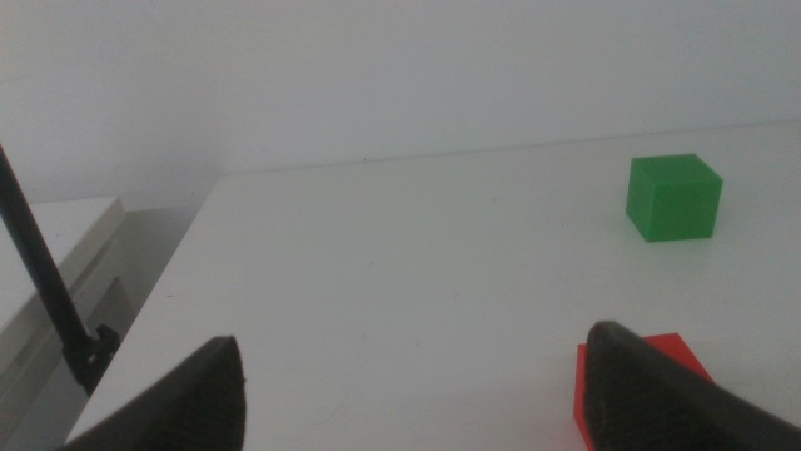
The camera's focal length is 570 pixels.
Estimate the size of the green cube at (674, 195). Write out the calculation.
Actual size ≈ 7.1 cm
Opposite edges: (674, 155), (674, 239)
Size in the image = 239 - 155 = 84 px
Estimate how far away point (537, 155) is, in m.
0.630
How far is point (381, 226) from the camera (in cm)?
52.0
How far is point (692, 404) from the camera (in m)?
0.082
